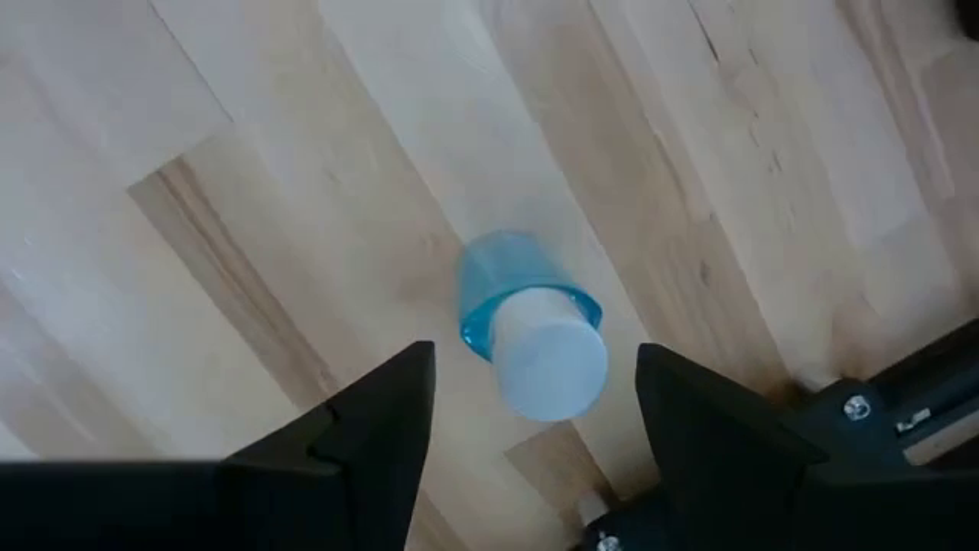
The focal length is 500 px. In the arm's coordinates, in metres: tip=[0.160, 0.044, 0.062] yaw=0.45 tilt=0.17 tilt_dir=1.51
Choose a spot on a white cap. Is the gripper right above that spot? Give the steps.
White cap: at (548, 346)
Where the gripper would land: (537, 361)
Offset right in the picture ≈ 0.001 m
Offset up in the picture ≈ 0.006 m
Picture right, in the arm's axes = (cos(yaw), sin(yaw)) = (cos(0.45), sin(0.45)) = (0.900, 0.435)
Picture up, in the arm's axes = (-sin(yaw), cos(yaw)) = (-0.435, 0.900)
Move = offset right · picture right + offset up · picture up = 0.001 · (0.900, 0.435) + 0.006 · (-0.435, 0.900) = (-0.002, 0.006) m
Target = tip + move = (0.160, 0.044) + (-0.002, 0.006) = (0.158, 0.050) m
Length of the move = √((-0.002)² + 0.006²) = 0.006 m
Lined up (within 0.02 m)? 0.006 < 0.02, so yes
